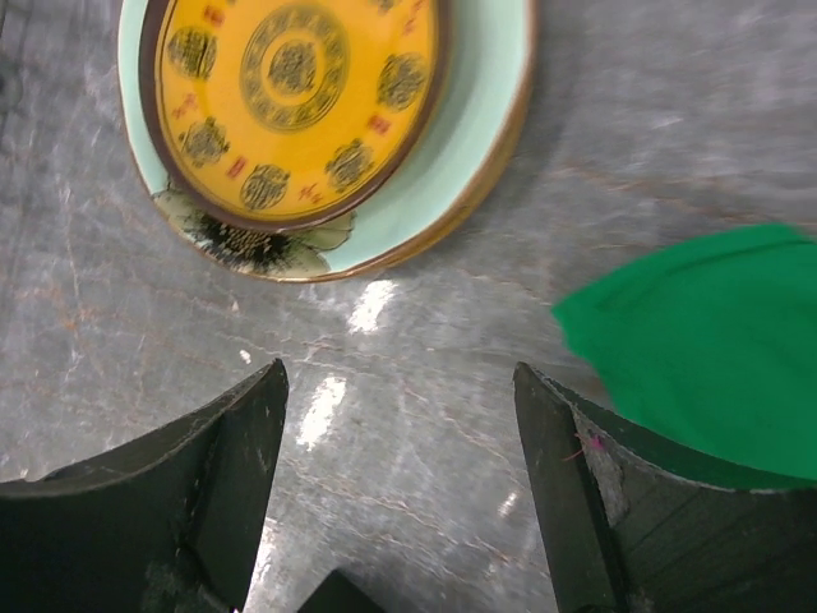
[request] Suppose another picture is butted against this photo's right edge. Is the yellow-gold patterned plate at pixel (285, 105) nearer that shared border than the opposite edge?
[reply] No
[request] With 12 o'clock as straight ahead, which is closer to the direction of the green cloth at pixel (696, 335) for a viewer in front of the camera looking back at it: 9 o'clock or 3 o'clock?
[reply] 9 o'clock
[request] Would the centre of the photo get closer to the green cloth at pixel (696, 335) if the green cloth at pixel (696, 335) were nudged slightly leftward?
[reply] Yes
